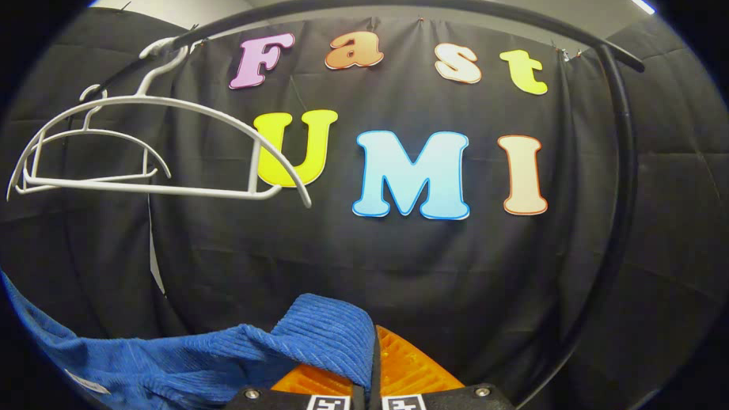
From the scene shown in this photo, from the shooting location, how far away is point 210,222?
80.5 centimetres

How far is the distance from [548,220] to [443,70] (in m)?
0.719

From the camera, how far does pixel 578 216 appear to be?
25.80 inches

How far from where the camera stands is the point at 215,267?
0.794 m

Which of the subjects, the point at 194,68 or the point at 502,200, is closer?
the point at 502,200

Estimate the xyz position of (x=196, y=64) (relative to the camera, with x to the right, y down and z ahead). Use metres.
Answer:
(-0.853, -0.820, 0.886)

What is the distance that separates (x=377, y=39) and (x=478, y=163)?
2.264 feet

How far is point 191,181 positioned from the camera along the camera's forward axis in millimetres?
836

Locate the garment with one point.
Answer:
(206,365)

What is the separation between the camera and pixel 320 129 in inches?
33.05

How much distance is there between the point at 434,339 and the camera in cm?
73.5

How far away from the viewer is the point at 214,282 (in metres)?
0.788

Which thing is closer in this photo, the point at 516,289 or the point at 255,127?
the point at 516,289

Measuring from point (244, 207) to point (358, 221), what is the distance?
401mm

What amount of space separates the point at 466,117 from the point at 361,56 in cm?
48.5

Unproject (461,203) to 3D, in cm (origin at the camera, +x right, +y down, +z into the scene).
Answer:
(30.0, -0.8, 74.6)

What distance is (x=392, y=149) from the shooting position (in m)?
0.794

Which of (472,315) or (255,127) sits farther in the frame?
(255,127)
